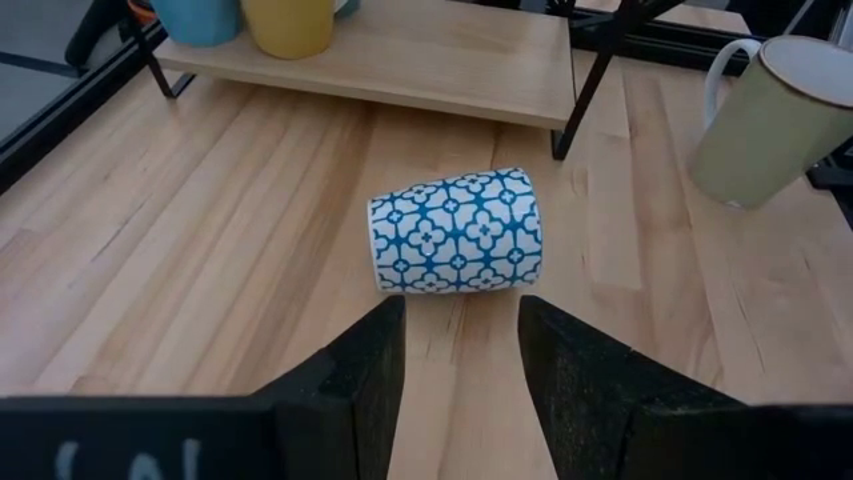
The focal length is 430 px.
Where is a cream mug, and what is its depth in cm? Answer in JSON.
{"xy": [773, 112], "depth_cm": 33.0}
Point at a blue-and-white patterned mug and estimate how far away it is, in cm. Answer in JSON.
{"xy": [456, 250], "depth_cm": 26.6}
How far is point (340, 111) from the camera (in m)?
0.443
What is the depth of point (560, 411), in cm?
8.2
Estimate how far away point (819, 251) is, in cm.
37.6
